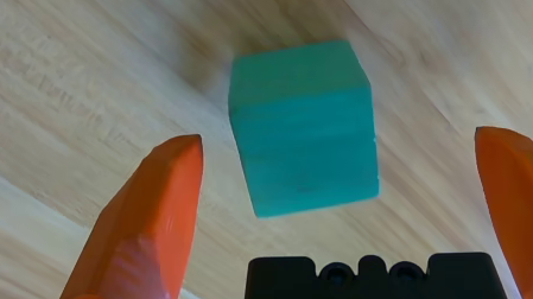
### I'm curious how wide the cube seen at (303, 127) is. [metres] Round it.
about 0.04 m

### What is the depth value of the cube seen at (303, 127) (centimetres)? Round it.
about 13 cm

